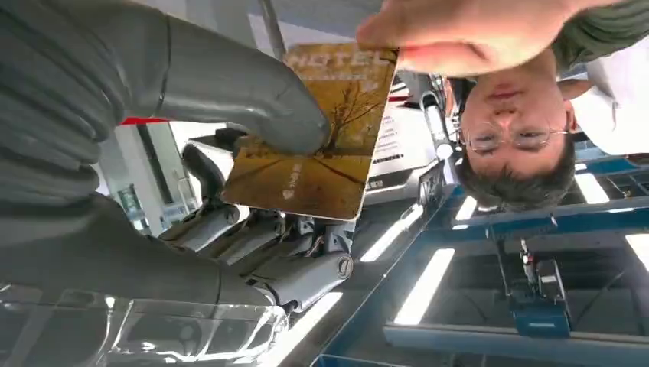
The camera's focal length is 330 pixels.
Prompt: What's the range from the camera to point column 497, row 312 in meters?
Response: 2.84 metres

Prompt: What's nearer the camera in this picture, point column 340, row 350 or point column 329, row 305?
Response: point column 340, row 350

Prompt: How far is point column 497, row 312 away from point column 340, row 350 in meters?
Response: 1.43 metres

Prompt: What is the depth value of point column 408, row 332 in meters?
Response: 2.45 metres

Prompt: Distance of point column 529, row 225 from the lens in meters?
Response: 3.57 metres

